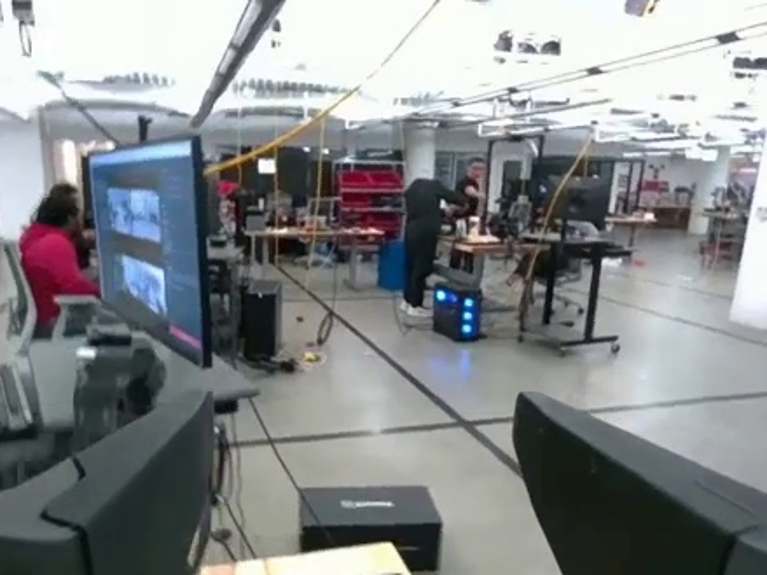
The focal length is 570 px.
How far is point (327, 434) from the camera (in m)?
3.388
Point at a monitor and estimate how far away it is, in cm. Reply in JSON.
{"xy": [145, 180], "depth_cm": 118.3}
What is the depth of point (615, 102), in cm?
550.5
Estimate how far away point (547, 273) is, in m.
5.166
